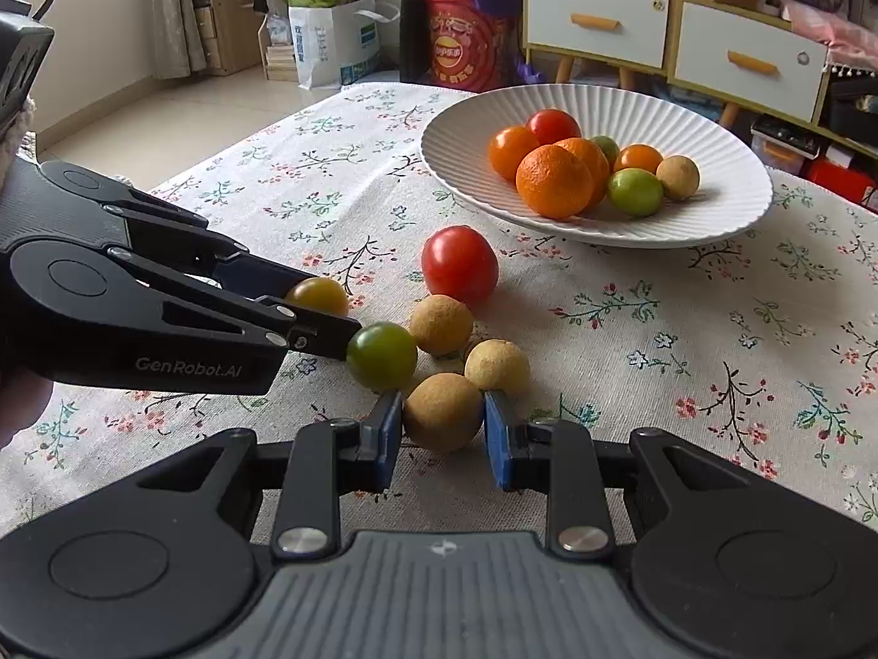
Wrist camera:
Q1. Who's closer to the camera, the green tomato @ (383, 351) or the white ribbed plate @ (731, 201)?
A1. The green tomato.

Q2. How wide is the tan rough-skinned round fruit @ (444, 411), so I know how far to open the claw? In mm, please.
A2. About 24 mm.

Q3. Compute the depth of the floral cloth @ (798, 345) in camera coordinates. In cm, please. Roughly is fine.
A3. About 18 cm.

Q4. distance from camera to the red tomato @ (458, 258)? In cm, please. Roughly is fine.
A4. About 20 cm.

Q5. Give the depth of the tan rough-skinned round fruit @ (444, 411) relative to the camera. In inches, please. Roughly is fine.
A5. About 5 in.

